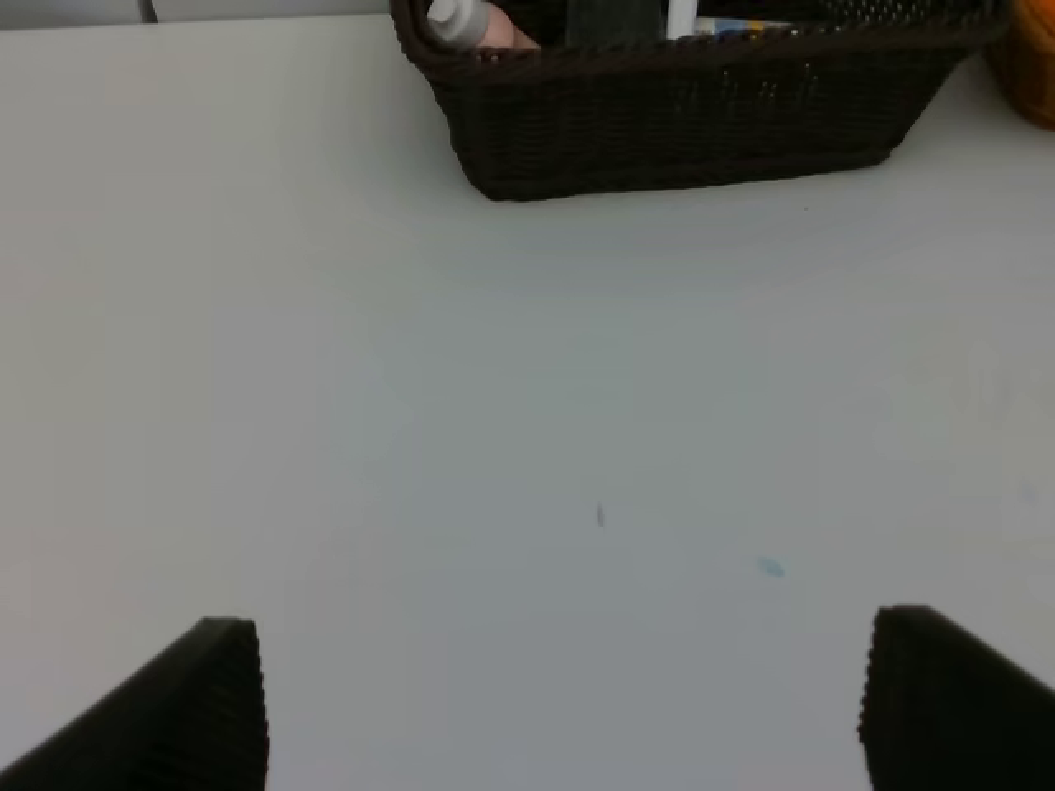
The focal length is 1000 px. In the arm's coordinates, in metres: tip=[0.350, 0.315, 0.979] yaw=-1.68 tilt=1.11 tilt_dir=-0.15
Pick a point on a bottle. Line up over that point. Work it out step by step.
Bottle: at (478, 25)
Going straight down, the gripper lands: below the image
Gap right in the image ≈ -0.016 m
Gap up in the image ≈ 0.337 m
Image right, in the arm's axes = (cos(yaw), sin(yaw)) = (cos(-1.68), sin(-1.68)) = (-0.109, -0.994)
Image up, in the arm's axes = (-sin(yaw), cos(yaw)) = (0.994, -0.109)
Move = gap right · image right + gap up · image up = -0.016 · (-0.109, -0.994) + 0.337 · (0.994, -0.109) = (0.337, -0.021) m
Goal = tip + move = (0.350, 0.315) + (0.337, -0.021) = (0.687, 0.294) m
Distance to move = √(0.337² + (-0.021)²) = 0.338 m
Lined up before the move (within 0.02 m)? 0.338 ≥ 0.02, so no
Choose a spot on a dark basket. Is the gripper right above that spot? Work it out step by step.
Dark basket: at (818, 94)
Going straight down, the gripper lands: below the image
Gap right in the image ≈ 0.139 m
Gap up in the image ≈ 0.344 m
Image right, in the arm's axes = (cos(yaw), sin(yaw)) = (cos(-1.68), sin(-1.68)) = (-0.109, -0.994)
Image up, in the arm's axes = (-sin(yaw), cos(yaw)) = (0.994, -0.109)
Move = gap right · image right + gap up · image up = 0.139 · (-0.109, -0.994) + 0.344 · (0.994, -0.109) = (0.327, -0.176) m
Goal = tip + move = (0.350, 0.315) + (0.327, -0.176) = (0.677, 0.139) m
Distance to move = √(0.327² + (-0.176)²) = 0.371 m
Lined up (within 0.02 m)? 0.371 ≥ 0.02, so no
